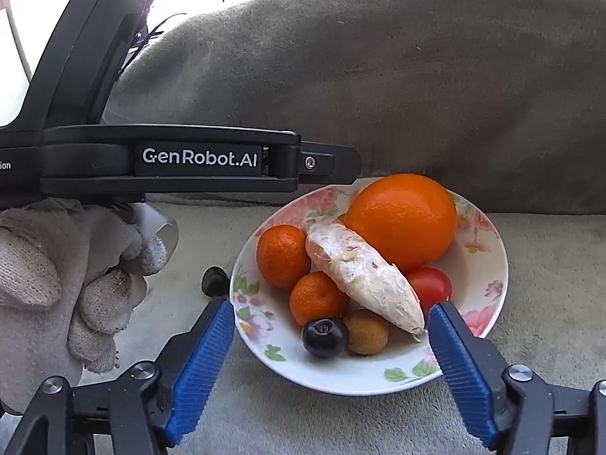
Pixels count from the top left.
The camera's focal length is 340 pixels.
[request] right or left: where does the peeled citrus segment have to go to get to the flowered white plate at (485, 276)? Return JSON.
[reply] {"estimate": "right"}
[request] With the peeled citrus segment as the reference, is the seat cushion at (571, 310) to its left or right in the image? Return JSON.
[reply] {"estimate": "right"}
[request] In this wrist photo, which way must the red tomato at (431, 287) be shifted sideways to sit at the horizontal centre? Return JSON.
[reply] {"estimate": "left"}
[request] Is the dark round fruit at (325, 336) more than 10 mm wide from edge to edge? Return JSON.
[reply] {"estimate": true}
[request] In comparison with the dark round fruit at (325, 336), is the seat cushion at (571, 310) positioned left or right in the photo? Return JSON.
[reply] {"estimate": "right"}
[request] Horizontal direction for moving the brown longan to the flowered white plate at (485, 276)? (left/right)
Return JSON.
[reply] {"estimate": "right"}
[request] Hey, quick question: would the brown longan be narrow enough for the gripper if the fingers open to 50 mm? Return JSON.
[reply] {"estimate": true}
